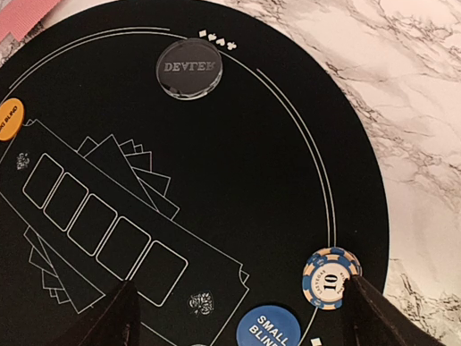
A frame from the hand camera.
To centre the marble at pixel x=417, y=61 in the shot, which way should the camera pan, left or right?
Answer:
right
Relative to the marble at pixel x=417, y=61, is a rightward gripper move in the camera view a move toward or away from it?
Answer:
toward
